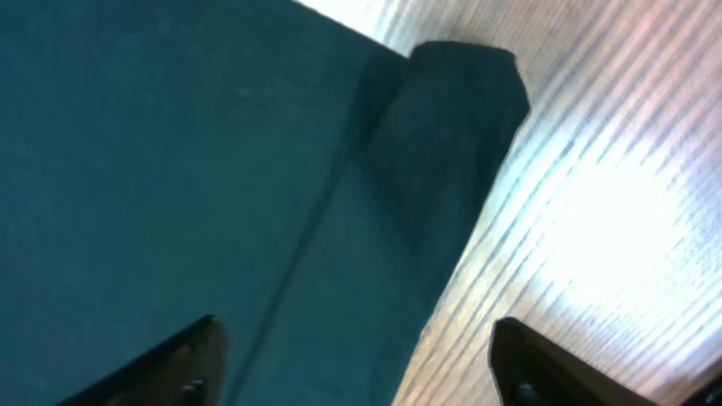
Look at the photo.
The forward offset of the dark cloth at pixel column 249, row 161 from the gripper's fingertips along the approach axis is 6 in.
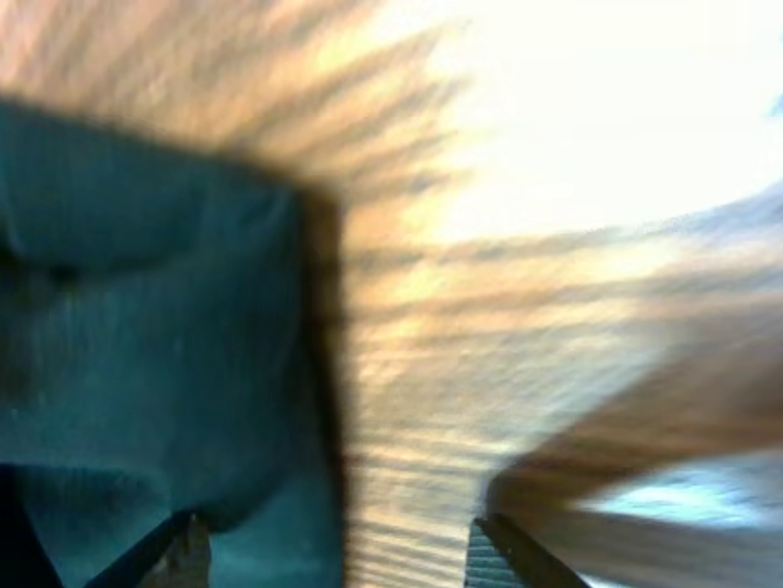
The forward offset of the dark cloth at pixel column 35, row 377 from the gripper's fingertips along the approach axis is 1 in.
